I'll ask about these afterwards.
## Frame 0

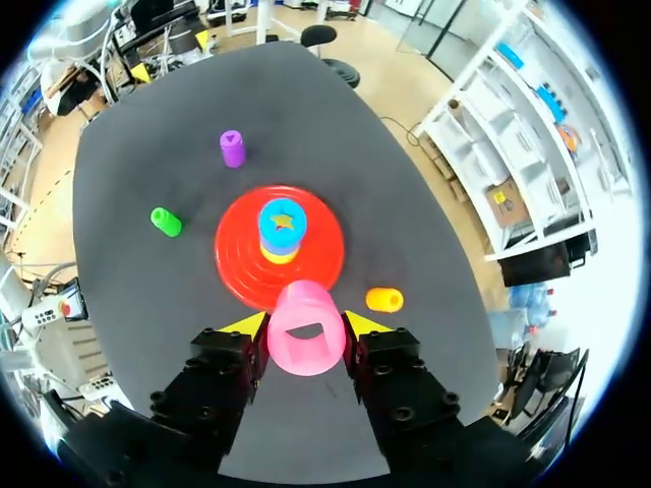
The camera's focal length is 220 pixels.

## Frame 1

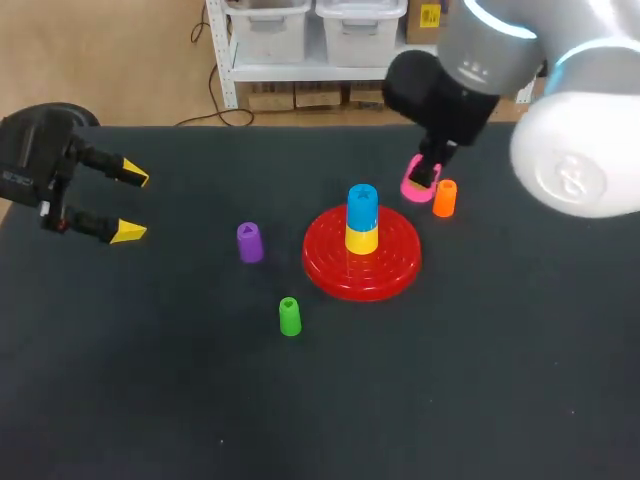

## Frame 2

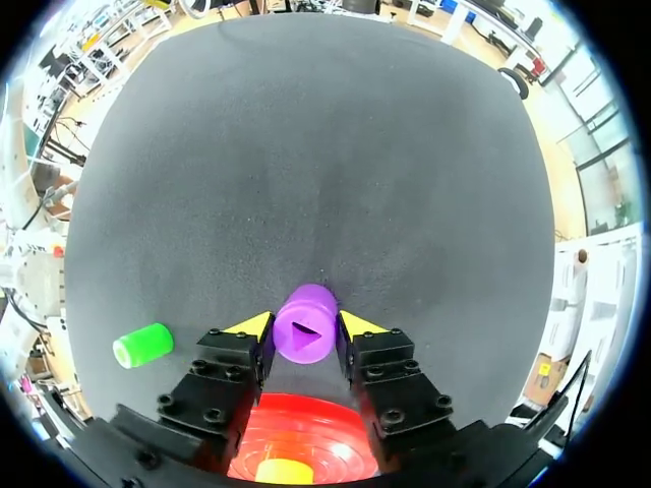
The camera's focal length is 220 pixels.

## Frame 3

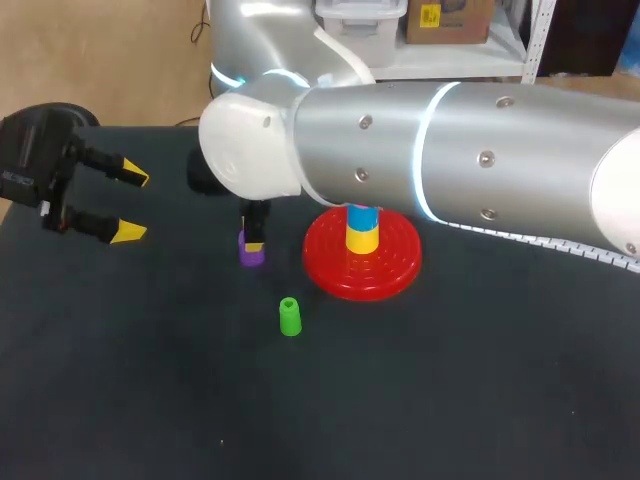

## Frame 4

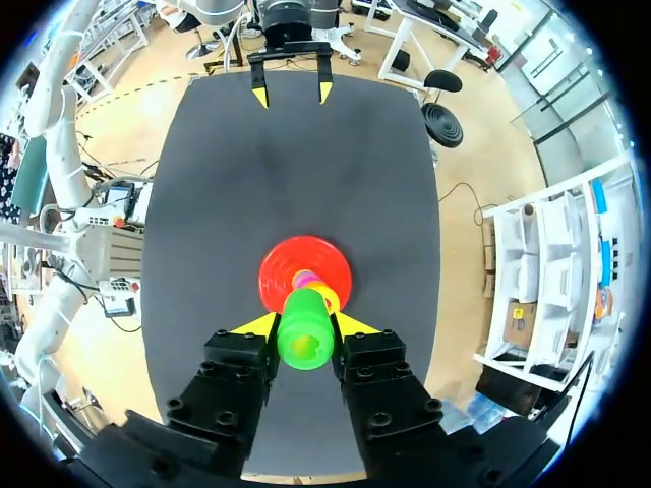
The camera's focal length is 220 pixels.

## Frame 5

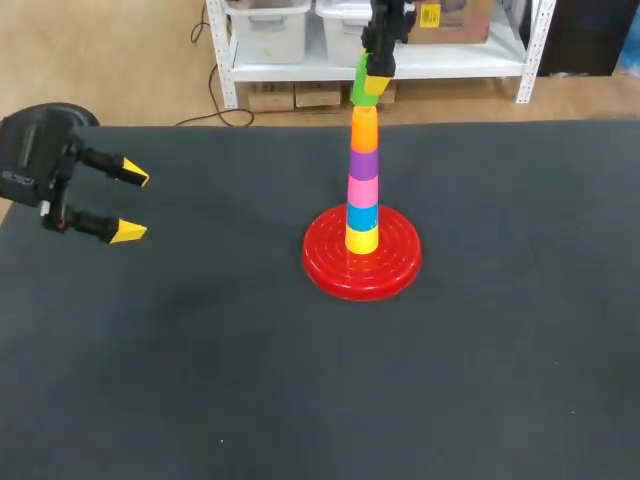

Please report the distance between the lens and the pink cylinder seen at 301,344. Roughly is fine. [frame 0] 10 cm
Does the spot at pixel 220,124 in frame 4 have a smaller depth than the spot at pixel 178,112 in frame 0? no
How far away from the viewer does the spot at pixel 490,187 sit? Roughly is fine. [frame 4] 131 cm
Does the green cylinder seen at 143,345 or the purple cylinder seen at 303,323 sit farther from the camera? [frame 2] the green cylinder
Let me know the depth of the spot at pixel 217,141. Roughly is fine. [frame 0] 31 cm
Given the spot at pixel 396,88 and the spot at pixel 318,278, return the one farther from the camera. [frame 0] the spot at pixel 396,88
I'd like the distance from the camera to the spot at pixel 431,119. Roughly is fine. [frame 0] 118 cm
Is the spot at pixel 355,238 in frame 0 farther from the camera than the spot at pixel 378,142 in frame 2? yes
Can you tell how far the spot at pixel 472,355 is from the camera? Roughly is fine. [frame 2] 12 cm
